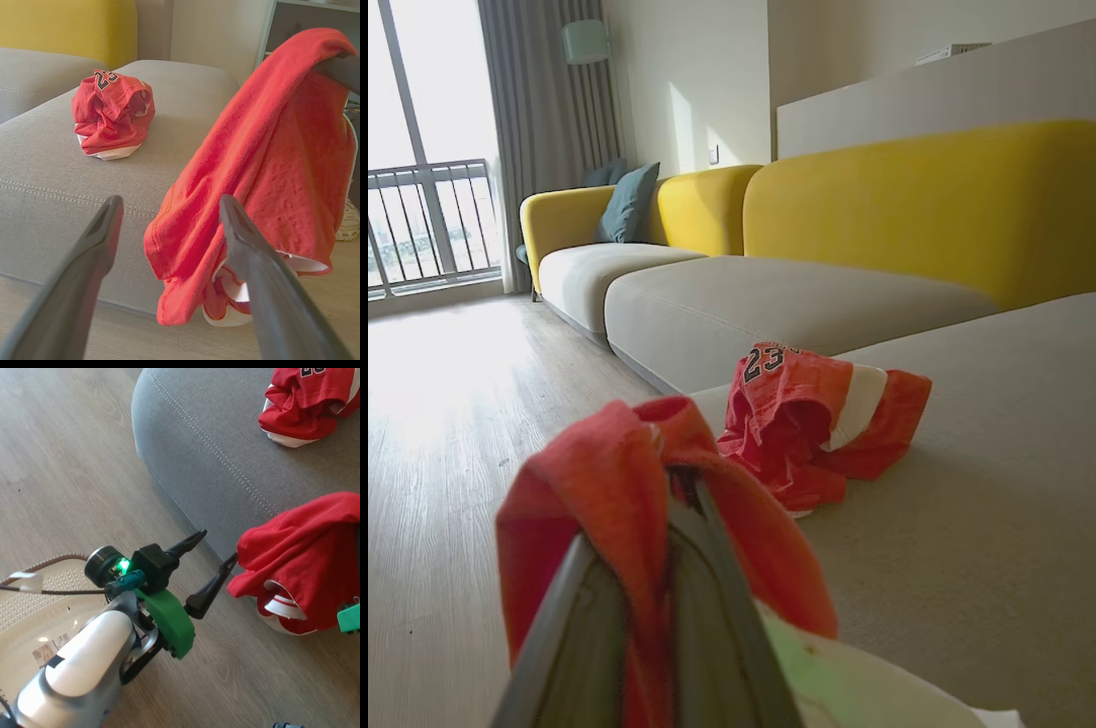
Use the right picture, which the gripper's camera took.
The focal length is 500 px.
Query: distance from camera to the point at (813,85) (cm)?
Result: Roughly 219.8 cm.
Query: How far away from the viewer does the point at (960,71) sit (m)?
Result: Around 1.384 m.
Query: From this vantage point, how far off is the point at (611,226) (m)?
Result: Somewhere near 2.557 m.
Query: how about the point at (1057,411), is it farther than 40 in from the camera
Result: no
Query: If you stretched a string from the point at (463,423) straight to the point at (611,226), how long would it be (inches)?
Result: 57.3 in or so.
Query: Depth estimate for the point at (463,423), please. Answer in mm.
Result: 1445 mm.
